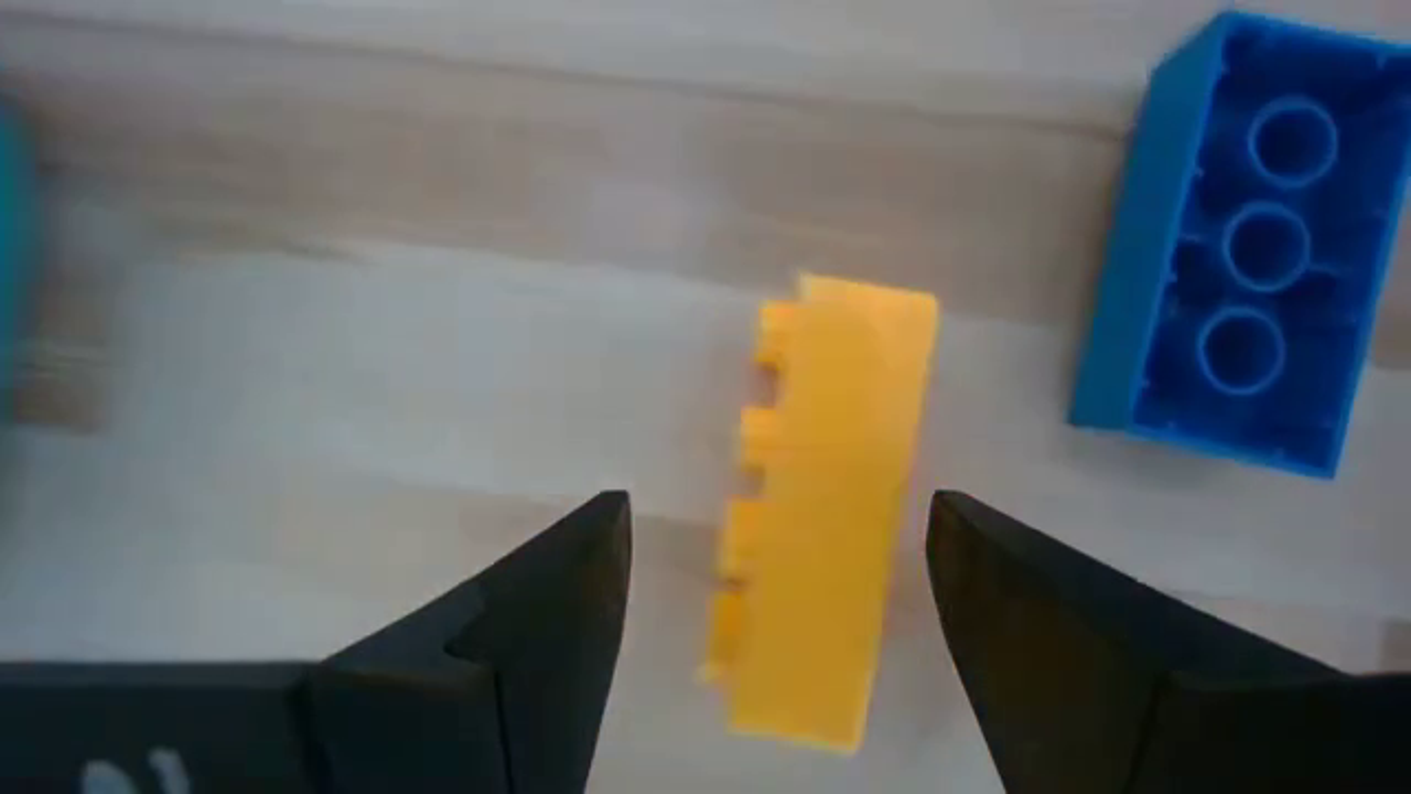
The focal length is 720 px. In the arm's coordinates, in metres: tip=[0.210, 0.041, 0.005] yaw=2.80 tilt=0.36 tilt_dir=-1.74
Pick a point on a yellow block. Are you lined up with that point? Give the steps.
Yellow block: pixel (827, 503)
Where the gripper would land: (783, 522)
Error right in the image ≈ 0.006 m
Error up in the image ≈ 0.003 m
Image right, in the arm's axes = (cos(yaw), sin(yaw)) = (cos(2.80), sin(2.80)) = (-0.942, 0.335)
Image up, in the arm's axes = (-sin(yaw), cos(yaw)) = (-0.335, -0.942)
Move = error right × image right + error up × image up = 0.006 × (-0.942, 0.335) + 0.003 × (-0.335, -0.942) = (-0.007, -0.001) m
New position = tip + move = (0.210, 0.041) + (-0.007, -0.001) = (0.203, 0.040) m
Length of the move = √((-0.007)² + (-0.001)²) = 0.007 m
Lined up (within 0.02 m)? 0.007 < 0.02, so yes
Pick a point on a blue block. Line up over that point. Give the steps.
Blue block: pixel (1242, 283)
Where the gripper would land: (783, 522)
Error right in the image ≈ 0.071 m
Error up in the image ≈ 0.037 m
Image right, in the arm's axes = (cos(yaw), sin(yaw)) = (cos(2.80), sin(2.80)) = (-0.942, 0.335)
Image up, in the arm's axes = (-sin(yaw), cos(yaw)) = (-0.335, -0.942)
Move = error right × image right + error up × image up = 0.071 × (-0.942, 0.335) + 0.037 × (-0.335, -0.942) = (-0.079, -0.011) m
New position = tip + move = (0.210, 0.041) + (-0.079, -0.011) = (0.131, 0.030) m
Length of the move = √((-0.079)² + (-0.011)²) = 0.080 m
Lined up already (within 0.02 m)? 0.080 ≥ 0.02, so no
